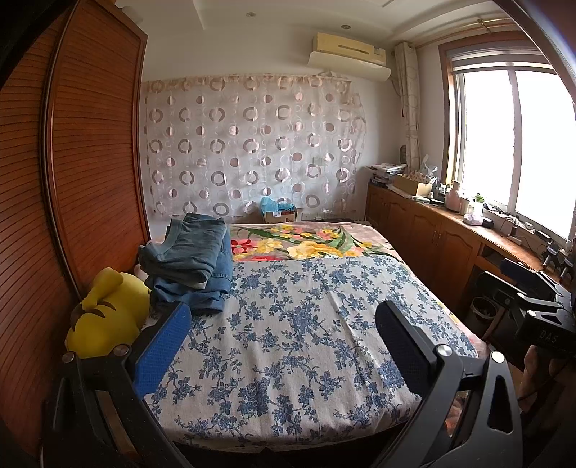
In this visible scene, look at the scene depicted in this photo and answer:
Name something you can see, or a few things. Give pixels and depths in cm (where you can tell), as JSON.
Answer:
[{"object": "yellow plush toy", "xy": [108, 317], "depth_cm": 43.9}, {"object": "bed", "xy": [299, 324], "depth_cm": 41.1}, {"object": "circle-patterned curtain", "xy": [252, 144], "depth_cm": 193.0}, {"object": "window", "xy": [511, 144]}, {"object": "air conditioner", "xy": [349, 54]}, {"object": "cluttered worktop", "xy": [450, 216], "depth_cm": 127.2}]

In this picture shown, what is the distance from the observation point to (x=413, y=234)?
1633 mm

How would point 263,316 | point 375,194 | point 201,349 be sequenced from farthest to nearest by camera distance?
point 375,194 > point 263,316 > point 201,349

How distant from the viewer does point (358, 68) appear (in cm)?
154.4

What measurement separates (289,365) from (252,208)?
6.414 ft

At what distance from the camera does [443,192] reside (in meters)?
1.558

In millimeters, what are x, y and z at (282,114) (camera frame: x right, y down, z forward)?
(5, -1206, 1846)

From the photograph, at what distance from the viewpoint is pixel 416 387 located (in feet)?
0.204

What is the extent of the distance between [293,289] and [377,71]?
7.324 ft

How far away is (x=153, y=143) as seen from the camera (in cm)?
175.0

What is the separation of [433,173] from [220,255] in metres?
2.066

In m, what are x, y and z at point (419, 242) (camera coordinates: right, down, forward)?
(1.106, -0.007, 1.554)

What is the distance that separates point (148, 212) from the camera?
6.621ft

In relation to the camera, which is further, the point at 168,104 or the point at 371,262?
the point at 168,104

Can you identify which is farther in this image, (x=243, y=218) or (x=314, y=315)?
(x=243, y=218)

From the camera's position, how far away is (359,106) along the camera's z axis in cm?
185.2

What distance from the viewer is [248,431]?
8.39 inches

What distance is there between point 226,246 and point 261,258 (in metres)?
0.629
